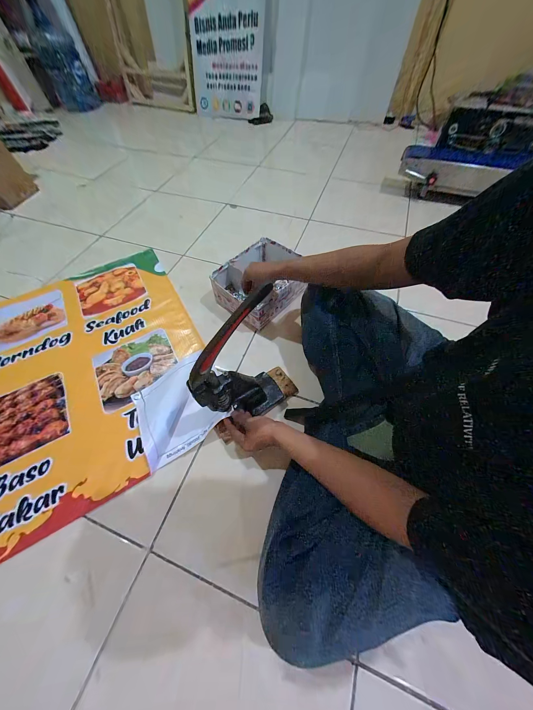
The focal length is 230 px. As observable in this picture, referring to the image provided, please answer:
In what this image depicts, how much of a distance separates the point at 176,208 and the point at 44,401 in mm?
1039

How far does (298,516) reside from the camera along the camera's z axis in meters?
0.362

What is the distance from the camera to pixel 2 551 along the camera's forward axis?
44.6 cm

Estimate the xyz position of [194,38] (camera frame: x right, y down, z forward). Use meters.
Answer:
(-0.541, -2.380, 1.697)

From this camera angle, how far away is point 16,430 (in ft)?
1.861

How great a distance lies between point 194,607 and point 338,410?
44.7cm

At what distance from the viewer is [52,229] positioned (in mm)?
1264

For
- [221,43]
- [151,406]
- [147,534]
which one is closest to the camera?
[147,534]

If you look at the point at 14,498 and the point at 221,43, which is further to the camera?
the point at 221,43

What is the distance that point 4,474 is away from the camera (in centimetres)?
51.6

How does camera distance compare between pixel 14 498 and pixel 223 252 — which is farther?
pixel 223 252

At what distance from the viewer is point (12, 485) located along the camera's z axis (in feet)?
1.653

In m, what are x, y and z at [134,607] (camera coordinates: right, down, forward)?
(-0.233, 0.445, 0.399)

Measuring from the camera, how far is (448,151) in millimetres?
913

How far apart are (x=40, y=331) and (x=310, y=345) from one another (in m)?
0.847

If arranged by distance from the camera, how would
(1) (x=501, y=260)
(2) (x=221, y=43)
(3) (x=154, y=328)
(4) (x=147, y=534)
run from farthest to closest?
(2) (x=221, y=43)
(3) (x=154, y=328)
(4) (x=147, y=534)
(1) (x=501, y=260)

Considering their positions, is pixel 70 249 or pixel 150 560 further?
pixel 70 249

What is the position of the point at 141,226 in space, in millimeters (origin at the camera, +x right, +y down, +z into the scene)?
(-701, -725, 1270)

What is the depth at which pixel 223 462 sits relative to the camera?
51.4cm

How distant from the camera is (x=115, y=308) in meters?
0.773

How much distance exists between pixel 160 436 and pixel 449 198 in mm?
1457

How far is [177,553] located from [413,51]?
2.140 meters

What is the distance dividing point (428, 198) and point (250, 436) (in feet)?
4.184
